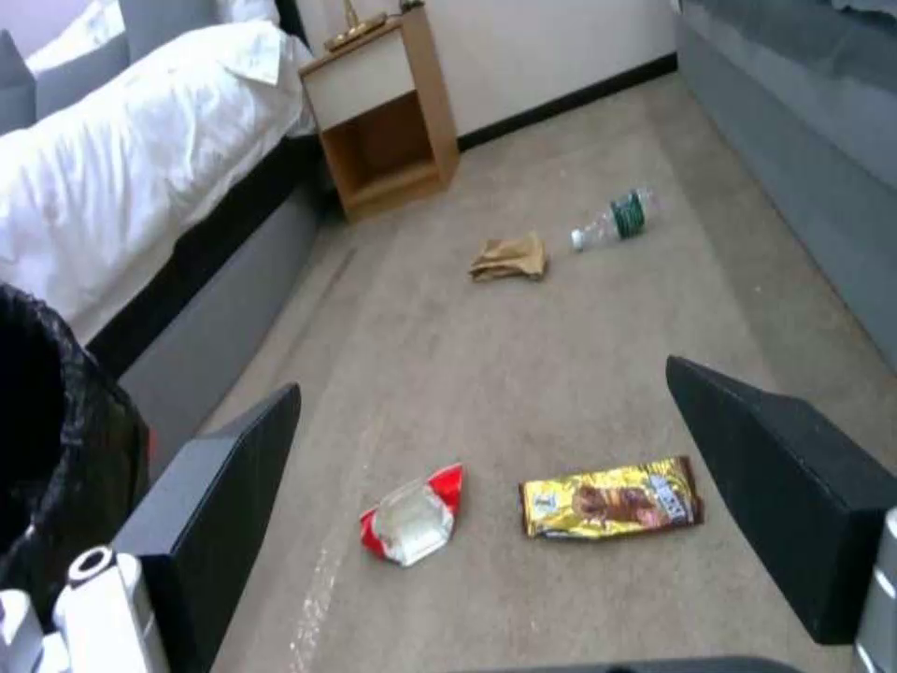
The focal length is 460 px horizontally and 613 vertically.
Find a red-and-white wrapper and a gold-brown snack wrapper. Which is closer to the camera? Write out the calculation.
Red-and-white wrapper: pixel (412, 522), depth ≈ 61.1 cm
Gold-brown snack wrapper: pixel (640, 498), depth ≈ 53.9 cm
Comparison: 53.9 < 61.1
Closer: gold-brown snack wrapper
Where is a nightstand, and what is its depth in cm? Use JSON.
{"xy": [378, 96], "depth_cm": 152.5}
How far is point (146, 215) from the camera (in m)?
0.95
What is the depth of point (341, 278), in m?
1.41
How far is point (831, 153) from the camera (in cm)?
59.4
